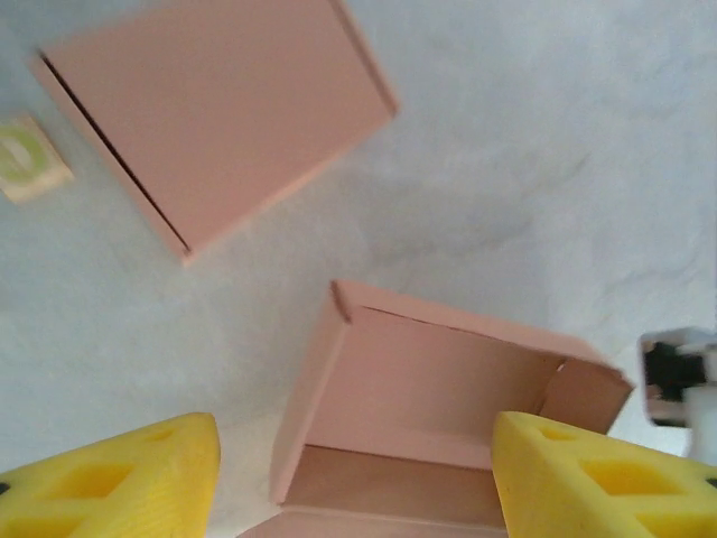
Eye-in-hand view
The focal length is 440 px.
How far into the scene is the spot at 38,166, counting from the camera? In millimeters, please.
202 mm or so.
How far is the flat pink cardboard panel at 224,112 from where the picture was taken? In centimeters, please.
Estimated at 21.2 cm.
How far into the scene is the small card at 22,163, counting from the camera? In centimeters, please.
It's 19.9 cm away.
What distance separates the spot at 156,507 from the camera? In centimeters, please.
Close to 6.6 cm.
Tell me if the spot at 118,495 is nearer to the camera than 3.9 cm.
no
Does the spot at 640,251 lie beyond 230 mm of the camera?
yes
